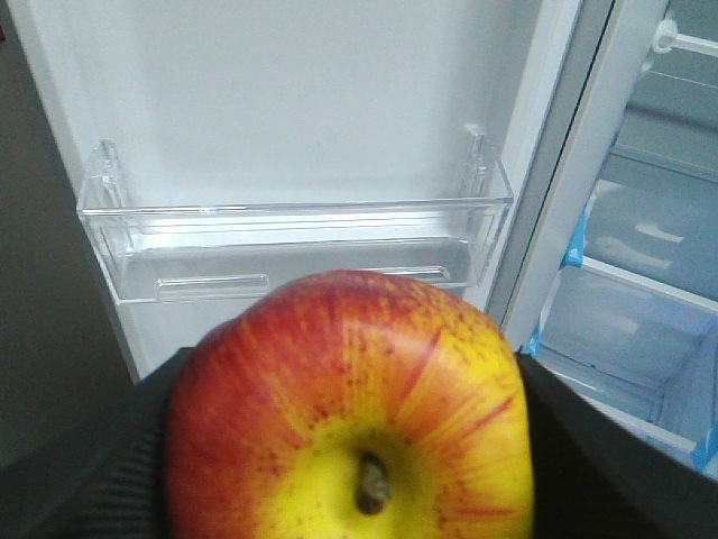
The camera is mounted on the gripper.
> What's the depth of the apple @ 351,393 in this frame? Reply in plain English.
The distance from the camera to the apple @ 351,393 is 8.4 centimeters.
> I need to know which is nearer the camera, point 689,465 or point 91,110. Reply in plain English.
Comparing point 689,465 with point 91,110, the nearer to the camera is point 91,110.
> From this vantage point, how far off is the door @ 282,102? Reply in plain English.
Along the camera's viewing axis, the door @ 282,102 is 39.2 centimeters out.
> What's the range from the camera to point 122,40? Reply in plain English.
From the lens, point 122,40 is about 34.8 centimeters away.
> Depth-wise, how much farther is point 514,323 than point 365,60? Reply in plain English.
Depth-wise, point 514,323 exceeds point 365,60 by 16.6 centimeters.
